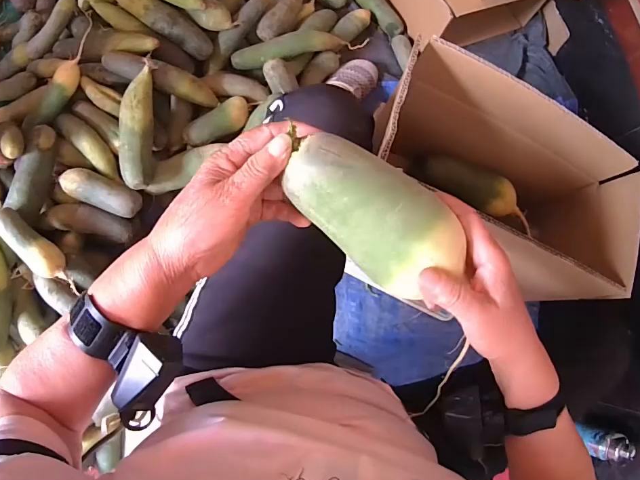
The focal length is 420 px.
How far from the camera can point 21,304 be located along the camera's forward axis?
1.911 feet

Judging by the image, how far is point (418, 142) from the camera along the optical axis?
0.68 meters

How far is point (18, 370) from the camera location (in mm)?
256

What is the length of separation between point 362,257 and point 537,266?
9.59 inches

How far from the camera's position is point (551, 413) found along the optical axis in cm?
26.9

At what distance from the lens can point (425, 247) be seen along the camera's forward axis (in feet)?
0.86

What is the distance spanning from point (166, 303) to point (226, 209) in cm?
8.6

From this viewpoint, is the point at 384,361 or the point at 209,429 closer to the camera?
the point at 209,429

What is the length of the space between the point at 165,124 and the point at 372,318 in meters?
0.54

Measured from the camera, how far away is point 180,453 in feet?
0.74

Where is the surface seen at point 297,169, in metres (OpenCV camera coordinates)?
(-0.014, -0.045, 0.263)

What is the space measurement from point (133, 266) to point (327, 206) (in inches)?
5.37

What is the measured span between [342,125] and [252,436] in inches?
11.28

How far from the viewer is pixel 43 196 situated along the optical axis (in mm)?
627

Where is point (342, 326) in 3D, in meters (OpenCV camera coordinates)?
(0.046, 0.171, 0.812)

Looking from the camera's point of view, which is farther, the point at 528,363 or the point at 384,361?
the point at 384,361

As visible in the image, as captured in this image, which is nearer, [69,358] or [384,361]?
[69,358]

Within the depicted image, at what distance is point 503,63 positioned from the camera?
96.3 centimetres

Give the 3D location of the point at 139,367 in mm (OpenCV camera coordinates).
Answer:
(-120, 88, 255)

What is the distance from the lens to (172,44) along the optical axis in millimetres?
721

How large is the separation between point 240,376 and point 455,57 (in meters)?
0.41
